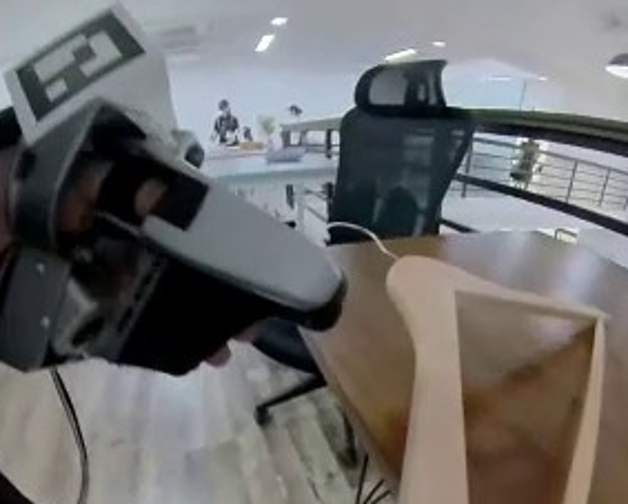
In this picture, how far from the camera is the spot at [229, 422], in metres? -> 1.139 m or so.
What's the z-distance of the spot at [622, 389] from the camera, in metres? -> 0.188 m or so.
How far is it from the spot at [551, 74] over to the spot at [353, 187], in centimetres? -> Roughly 537.3 cm in a straight line.
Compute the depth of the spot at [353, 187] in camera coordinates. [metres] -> 1.172 m.
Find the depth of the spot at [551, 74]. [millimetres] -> 4390 mm from the camera.
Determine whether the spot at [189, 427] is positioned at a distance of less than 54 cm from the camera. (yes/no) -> No
